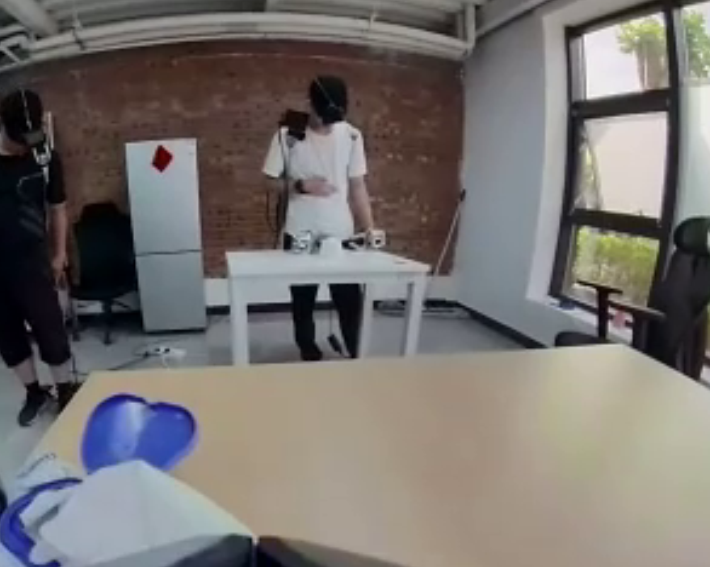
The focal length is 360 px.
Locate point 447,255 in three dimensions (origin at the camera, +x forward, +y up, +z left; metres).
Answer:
(4.010, 0.302, -0.974)

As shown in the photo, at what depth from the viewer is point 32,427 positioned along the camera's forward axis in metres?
1.253

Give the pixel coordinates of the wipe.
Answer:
[119, 517]

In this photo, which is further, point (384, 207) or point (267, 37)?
point (384, 207)

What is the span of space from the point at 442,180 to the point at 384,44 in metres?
1.392

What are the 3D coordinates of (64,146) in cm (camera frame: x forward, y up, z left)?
(258.6, 137.9, 248.6)

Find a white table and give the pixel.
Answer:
(325,270)

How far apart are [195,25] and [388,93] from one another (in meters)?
1.820

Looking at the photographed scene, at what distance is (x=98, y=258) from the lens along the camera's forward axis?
256.0 centimetres

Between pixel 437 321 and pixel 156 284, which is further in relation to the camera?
pixel 437 321

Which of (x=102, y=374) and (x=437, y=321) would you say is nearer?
(x=102, y=374)

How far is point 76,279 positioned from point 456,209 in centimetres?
372.4

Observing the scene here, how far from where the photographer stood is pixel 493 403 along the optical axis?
44.6 centimetres

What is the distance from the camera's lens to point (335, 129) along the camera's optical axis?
1883 millimetres

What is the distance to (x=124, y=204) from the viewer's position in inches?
113.19

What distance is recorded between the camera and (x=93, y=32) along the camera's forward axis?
2.194m

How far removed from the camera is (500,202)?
11.014ft

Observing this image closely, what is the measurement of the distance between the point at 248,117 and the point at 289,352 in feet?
7.017

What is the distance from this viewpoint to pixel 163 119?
9.446ft
